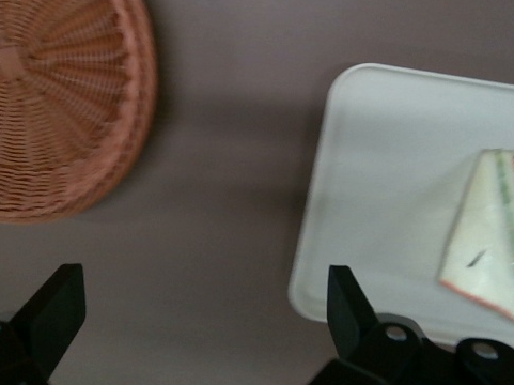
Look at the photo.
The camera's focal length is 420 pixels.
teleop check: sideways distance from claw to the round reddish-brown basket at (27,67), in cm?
left by 18.7cm
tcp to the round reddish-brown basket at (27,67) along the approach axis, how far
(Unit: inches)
approx. 9.5in
